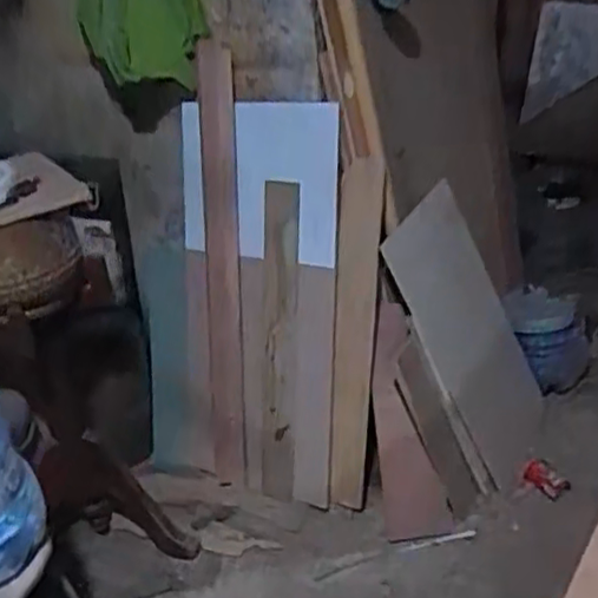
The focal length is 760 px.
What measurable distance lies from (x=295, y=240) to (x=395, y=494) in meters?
0.666

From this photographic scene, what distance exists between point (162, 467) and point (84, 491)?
305 mm

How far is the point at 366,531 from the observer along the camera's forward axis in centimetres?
181.7

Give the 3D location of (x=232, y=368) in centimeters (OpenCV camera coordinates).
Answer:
(-16.0, 16.9, 183.6)

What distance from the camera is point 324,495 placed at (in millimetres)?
1866

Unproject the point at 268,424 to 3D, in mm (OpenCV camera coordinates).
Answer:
(-75, 308, 1857)

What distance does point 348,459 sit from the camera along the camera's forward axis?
1880mm

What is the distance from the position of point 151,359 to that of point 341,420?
52.1cm

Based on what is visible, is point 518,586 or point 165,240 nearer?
point 518,586

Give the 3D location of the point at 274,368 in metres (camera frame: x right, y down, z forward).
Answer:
(-0.059, 0.167, 1.809)

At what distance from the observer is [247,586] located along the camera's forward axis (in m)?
1.680

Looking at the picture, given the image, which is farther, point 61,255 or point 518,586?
point 518,586

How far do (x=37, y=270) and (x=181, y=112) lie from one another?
1.639 feet

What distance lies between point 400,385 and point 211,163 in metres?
0.673

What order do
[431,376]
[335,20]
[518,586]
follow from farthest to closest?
[431,376]
[518,586]
[335,20]

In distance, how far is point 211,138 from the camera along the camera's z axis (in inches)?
63.85

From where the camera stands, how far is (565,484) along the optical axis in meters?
1.842

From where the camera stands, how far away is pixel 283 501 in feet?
6.019

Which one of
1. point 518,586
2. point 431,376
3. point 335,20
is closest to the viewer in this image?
point 335,20

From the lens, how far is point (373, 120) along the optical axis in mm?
1480

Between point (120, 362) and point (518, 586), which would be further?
point (120, 362)

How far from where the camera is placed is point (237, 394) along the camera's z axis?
6.115 feet

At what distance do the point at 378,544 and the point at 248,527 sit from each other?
0.311 metres
